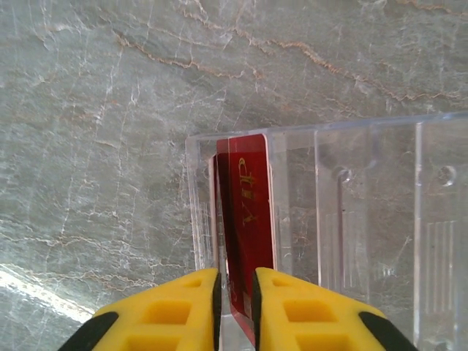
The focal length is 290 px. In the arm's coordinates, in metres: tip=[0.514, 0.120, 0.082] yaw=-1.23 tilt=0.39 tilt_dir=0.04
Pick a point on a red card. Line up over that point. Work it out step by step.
Red card: at (245, 212)
Going straight down, the gripper lands at: (226, 240)
Error right in the picture ≈ 0.006 m
Error up in the picture ≈ 0.017 m
Picture right, in the arm's axes = (cos(yaw), sin(yaw)) = (cos(-1.23), sin(-1.23)) = (0.334, -0.942)
Picture up, in the arm's axes = (-sin(yaw), cos(yaw)) = (0.942, 0.334)
Move = error right · picture right + error up · picture up = 0.006 · (0.334, -0.942) + 0.017 · (0.942, 0.334) = (0.018, 0.000) m
New position = tip + move = (0.514, 0.120) + (0.018, 0.000) = (0.532, 0.120) m
Distance to move = √(0.018² + 0.000²) = 0.018 m
Lined up already (within 0.02 m)? 0.018 < 0.02, so yes
